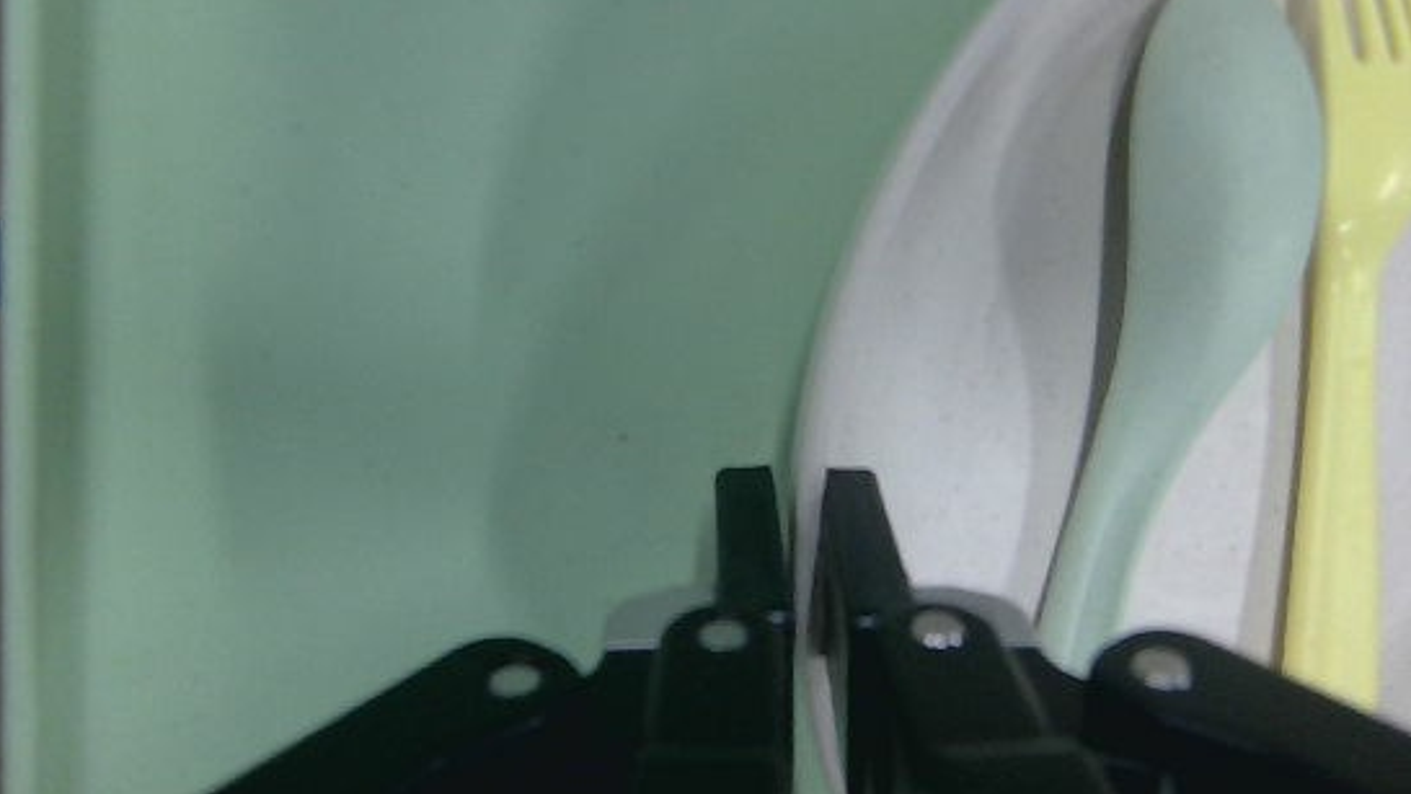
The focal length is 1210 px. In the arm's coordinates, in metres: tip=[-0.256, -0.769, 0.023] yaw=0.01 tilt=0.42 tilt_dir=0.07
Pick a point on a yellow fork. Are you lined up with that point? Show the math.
Yellow fork: at (1370, 34)
Going straight down, the gripper lands at: (798, 550)
Offset right in the image ~ 0.100 m
Offset up in the image ~ 0.065 m
Image right, in the arm's axes = (cos(yaw), sin(yaw)) = (cos(0.01), sin(0.01)) = (1.000, 0.010)
Image up, in the arm's axes = (-sin(yaw), cos(yaw)) = (-0.010, 1.000)
Move = offset right * image right + offset up * image up = 0.100 * (1.000, 0.010) + 0.065 * (-0.010, 1.000) = (0.099, 0.066) m
Target = tip + move = (-0.256, -0.769) + (0.099, 0.066) = (-0.157, -0.703) m
Length of the move = sqrt(0.099**2 + 0.066**2) = 0.119 m
Lined up (within 0.02 m)? 0.119 >= 0.02, so no
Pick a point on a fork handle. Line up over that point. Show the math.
Fork handle: at (1329, 629)
Going straight down, the gripper lands at: (798, 550)
Offset right in the image ~ 0.109 m
Offset up in the image ~ -0.038 m
Image right, in the arm's axes = (cos(yaw), sin(yaw)) = (cos(0.01), sin(0.01)) = (1.000, 0.010)
Image up, in the arm's axes = (-sin(yaw), cos(yaw)) = (-0.010, 1.000)
Move = offset right * image right + offset up * image up = 0.109 * (1.000, 0.010) + (-0.038) * (-0.010, 1.000) = (0.109, -0.037) m
Target = tip + move = (-0.256, -0.769) + (0.109, -0.037) = (-0.147, -0.806) m
Length of the move = sqrt(0.109**2 + (-0.037)**2) = 0.115 m
Lined up to begin with (within 0.02 m)? 0.115 >= 0.02, so no
